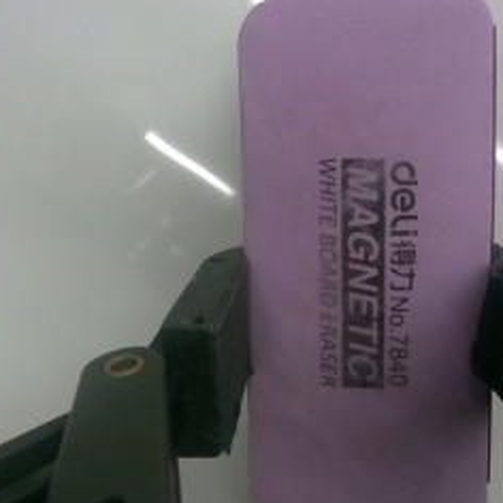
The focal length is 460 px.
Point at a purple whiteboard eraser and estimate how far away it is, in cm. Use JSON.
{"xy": [365, 71], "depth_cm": 8.3}
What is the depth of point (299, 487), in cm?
9.7
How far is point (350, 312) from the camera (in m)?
0.09
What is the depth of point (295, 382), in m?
0.09
